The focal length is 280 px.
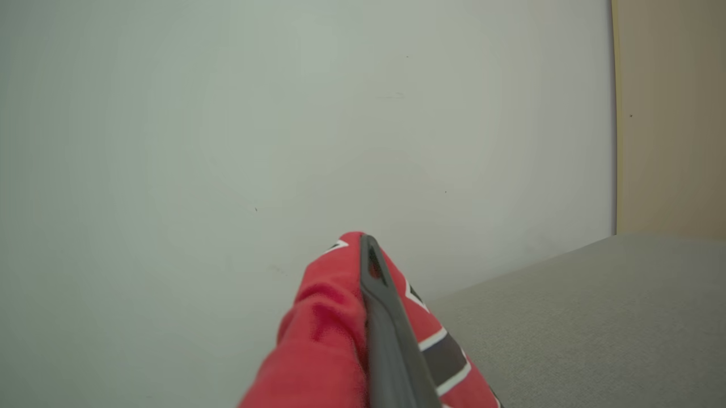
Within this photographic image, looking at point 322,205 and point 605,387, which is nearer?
point 605,387

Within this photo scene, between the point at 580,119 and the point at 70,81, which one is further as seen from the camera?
the point at 580,119

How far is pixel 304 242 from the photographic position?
72.7cm

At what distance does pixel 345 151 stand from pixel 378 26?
333 millimetres

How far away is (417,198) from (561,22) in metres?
0.810

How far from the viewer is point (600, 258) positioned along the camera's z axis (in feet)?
1.967

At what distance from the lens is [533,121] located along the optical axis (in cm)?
91.9

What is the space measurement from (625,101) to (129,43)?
1.551 meters

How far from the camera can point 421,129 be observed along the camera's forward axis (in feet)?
2.591

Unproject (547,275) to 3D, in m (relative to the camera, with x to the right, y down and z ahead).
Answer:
(0.387, 0.103, 0.572)

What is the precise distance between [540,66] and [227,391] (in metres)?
1.363

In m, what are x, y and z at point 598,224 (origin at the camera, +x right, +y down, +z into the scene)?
(0.975, -0.005, 1.114)

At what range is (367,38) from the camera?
2.309 ft

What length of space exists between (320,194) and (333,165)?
82mm

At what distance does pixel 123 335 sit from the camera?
24.29 inches

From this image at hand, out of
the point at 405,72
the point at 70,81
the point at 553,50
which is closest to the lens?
the point at 70,81

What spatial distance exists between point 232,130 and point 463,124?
0.640 meters

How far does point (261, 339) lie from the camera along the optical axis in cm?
72.7

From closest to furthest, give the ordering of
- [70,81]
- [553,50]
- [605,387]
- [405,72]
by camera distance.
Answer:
1. [605,387]
2. [70,81]
3. [405,72]
4. [553,50]

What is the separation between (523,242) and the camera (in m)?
0.981

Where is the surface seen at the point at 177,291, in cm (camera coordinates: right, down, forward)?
(-43.6, 15.5, 64.4)

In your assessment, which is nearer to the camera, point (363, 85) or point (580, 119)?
point (363, 85)

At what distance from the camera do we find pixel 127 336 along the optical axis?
62.0 cm
